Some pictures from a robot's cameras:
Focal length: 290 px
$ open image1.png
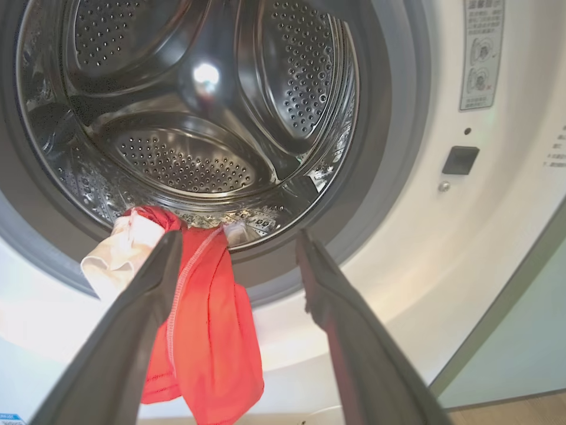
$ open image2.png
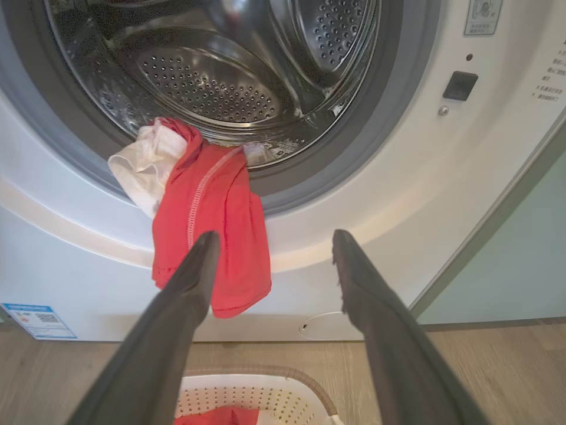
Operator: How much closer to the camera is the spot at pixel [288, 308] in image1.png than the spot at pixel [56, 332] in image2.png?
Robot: 15.8 centimeters
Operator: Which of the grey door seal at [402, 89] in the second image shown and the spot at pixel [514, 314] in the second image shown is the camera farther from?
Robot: The spot at pixel [514, 314] in the second image shown
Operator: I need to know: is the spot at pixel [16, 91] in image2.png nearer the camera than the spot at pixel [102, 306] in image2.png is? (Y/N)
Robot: Y
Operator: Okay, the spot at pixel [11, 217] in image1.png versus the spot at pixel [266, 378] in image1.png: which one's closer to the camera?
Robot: The spot at pixel [11, 217] in image1.png
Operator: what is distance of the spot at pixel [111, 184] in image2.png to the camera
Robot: 28.4 centimeters
